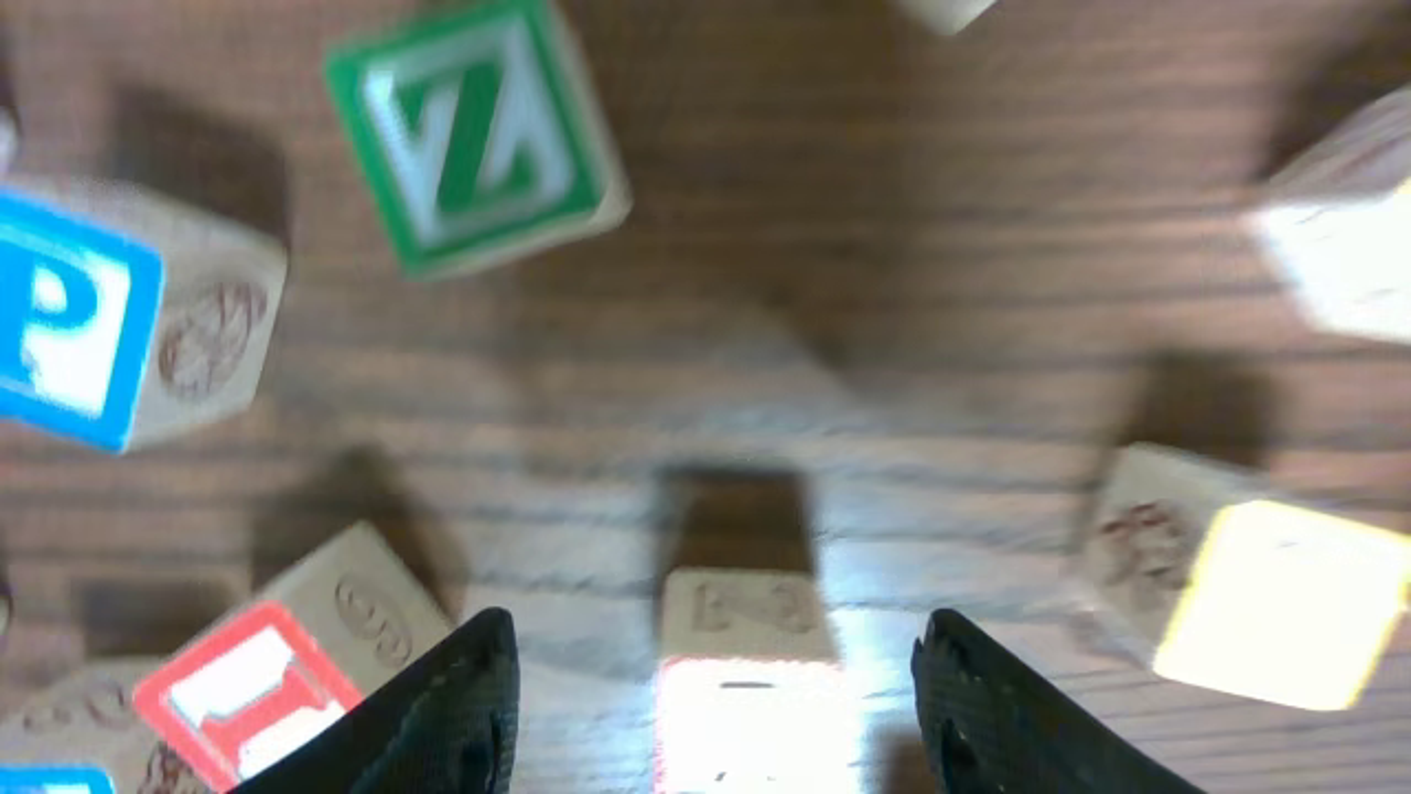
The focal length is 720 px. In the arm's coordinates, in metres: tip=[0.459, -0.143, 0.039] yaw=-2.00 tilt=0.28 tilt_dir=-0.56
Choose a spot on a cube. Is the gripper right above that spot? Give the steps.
Cube: pixel (1246, 585)
Where the gripper would land: (697, 535)
Offset right in the picture: about 0.083 m
Offset up in the picture: about 0.004 m
Picture right, in the arm's axes = (cos(yaw), sin(yaw)) = (cos(-2.00), sin(-2.00)) = (-0.416, -0.909)
Picture up, in the arm's axes = (-sin(yaw), cos(yaw)) = (0.909, -0.416)
Move = offset right * picture right + offset up * picture up = 0.083 * (-0.416, -0.909) + 0.004 * (0.909, -0.416) = (-0.031, -0.077) m
Goal = tip + move = (0.459, -0.143) + (-0.031, -0.077) = (0.428, -0.220) m
Distance to move = sqrt((-0.031)^2 + (-0.077)^2) = 0.083 m
Lined up (within 0.02 m)? 0.083 >= 0.02, so no
